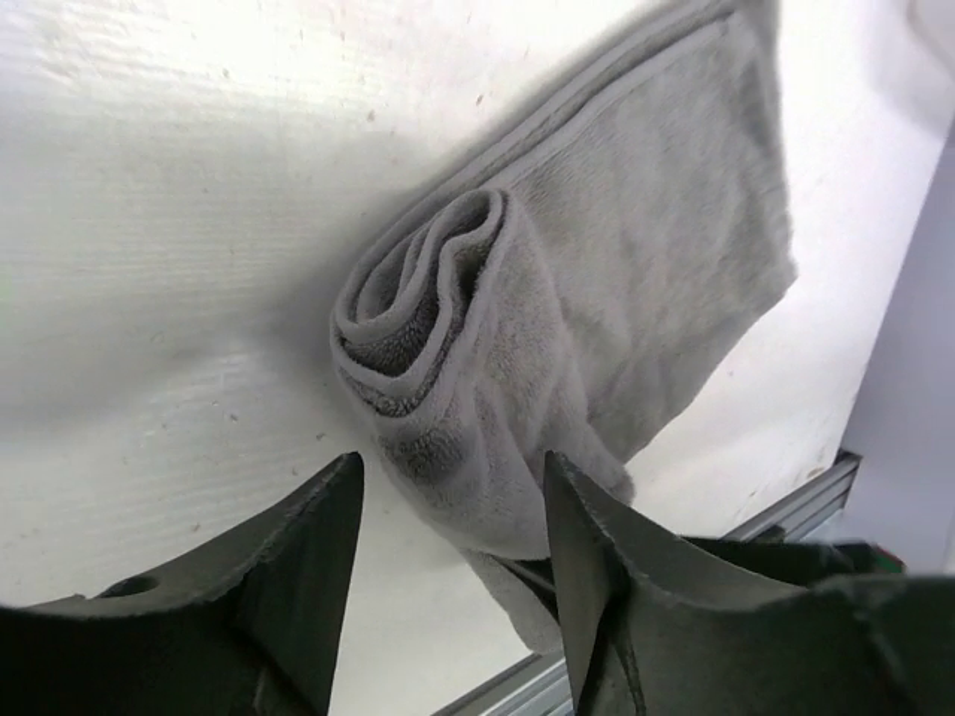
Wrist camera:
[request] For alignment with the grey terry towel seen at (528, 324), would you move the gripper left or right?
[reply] right
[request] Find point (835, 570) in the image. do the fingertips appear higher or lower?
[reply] higher
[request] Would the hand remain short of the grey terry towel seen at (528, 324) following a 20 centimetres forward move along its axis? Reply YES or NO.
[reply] NO
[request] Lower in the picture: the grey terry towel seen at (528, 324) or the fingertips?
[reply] the fingertips
